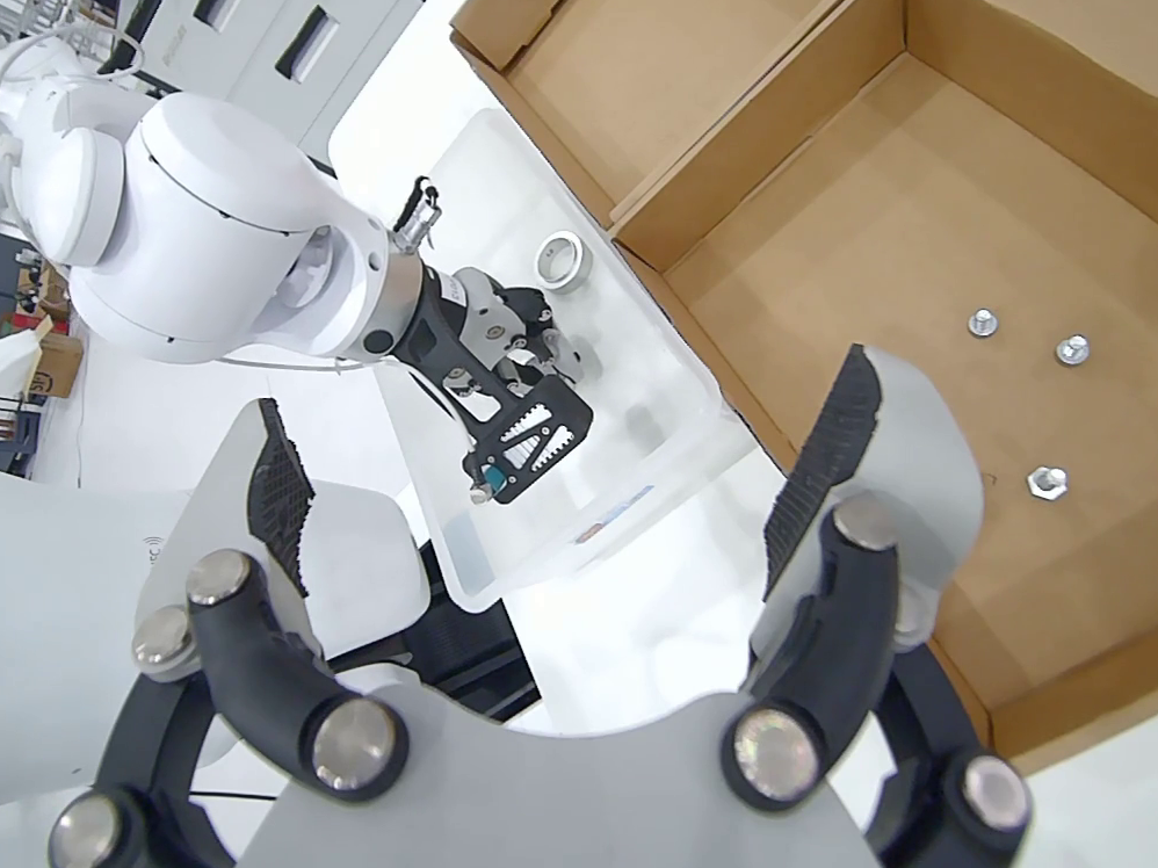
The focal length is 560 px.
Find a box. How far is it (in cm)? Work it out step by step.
Pixel: (60, 356)
Edges: (50, 396), (65, 336)
Size in pixels = sqrt((65 - 50)^2 + (396 - 336)^2) = 62 px
True size ≈ 41.1 cm
Distance from the camera = focal length * true size / size in pixels = 560 * 41.1 / 62 = 371.2 cm
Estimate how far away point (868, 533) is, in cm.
7.2
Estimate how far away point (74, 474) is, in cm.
331.7
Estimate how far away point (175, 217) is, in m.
0.21
